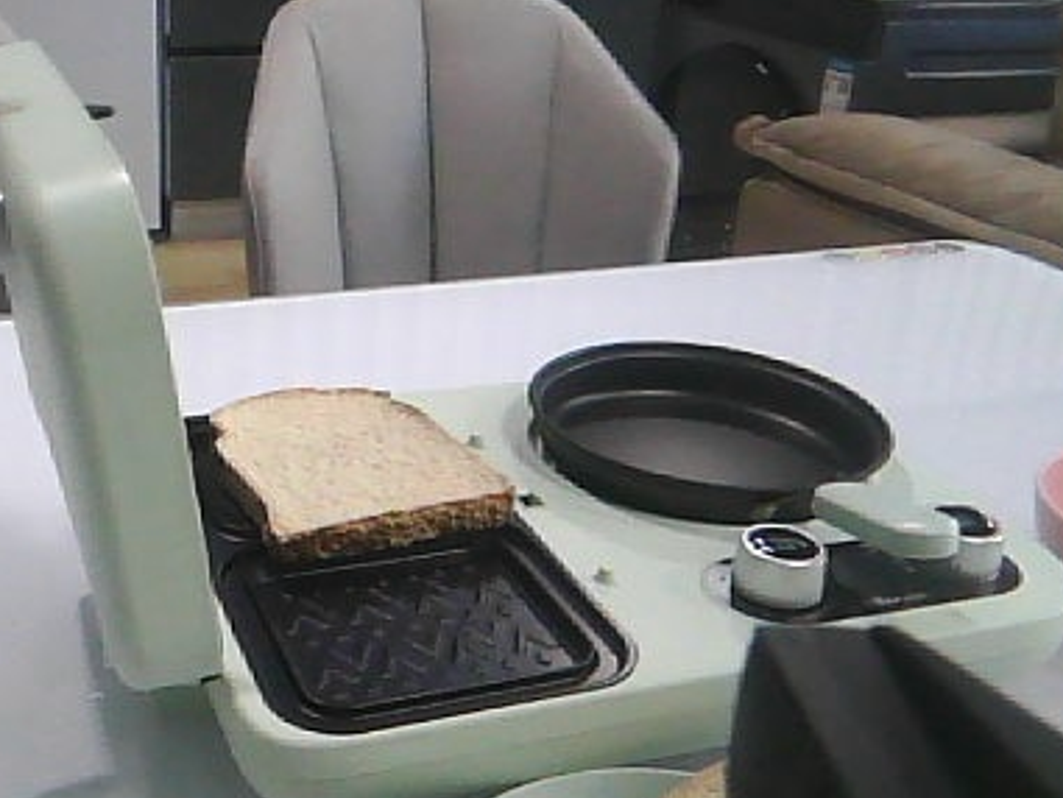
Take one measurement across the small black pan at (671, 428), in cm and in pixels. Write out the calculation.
True size ≈ 15.7 cm
Opposite edges: (533, 411), (887, 456)
Size in pixels = √((887 − 533)² + (456 − 411)²) = 357 px
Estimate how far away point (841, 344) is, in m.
0.942
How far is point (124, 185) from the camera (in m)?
0.338
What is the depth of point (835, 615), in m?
0.516
